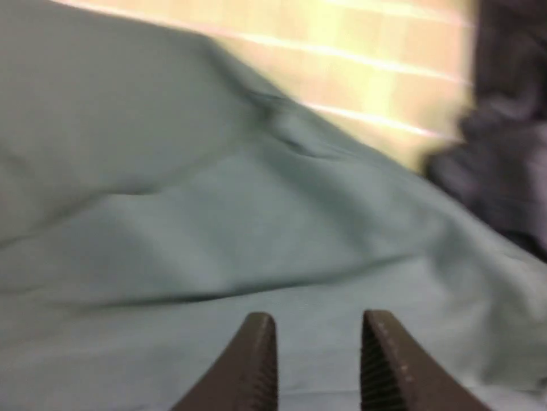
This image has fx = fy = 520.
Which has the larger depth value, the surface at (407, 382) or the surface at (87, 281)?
surface at (87, 281)
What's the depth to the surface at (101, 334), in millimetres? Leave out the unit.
352
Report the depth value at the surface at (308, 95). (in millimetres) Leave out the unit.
388
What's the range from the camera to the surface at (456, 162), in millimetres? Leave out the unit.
340
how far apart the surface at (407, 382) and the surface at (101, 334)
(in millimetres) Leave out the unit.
308
